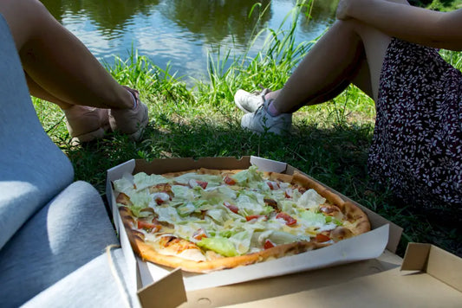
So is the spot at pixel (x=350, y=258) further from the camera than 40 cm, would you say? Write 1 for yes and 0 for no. 1
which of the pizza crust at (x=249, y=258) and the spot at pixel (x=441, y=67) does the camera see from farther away the spot at pixel (x=441, y=67)
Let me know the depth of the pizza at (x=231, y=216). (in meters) 0.844 m
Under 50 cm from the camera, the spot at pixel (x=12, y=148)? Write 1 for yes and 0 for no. 0
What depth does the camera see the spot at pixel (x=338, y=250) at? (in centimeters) 74.0 cm
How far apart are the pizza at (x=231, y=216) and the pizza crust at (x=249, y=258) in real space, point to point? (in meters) 0.110 m
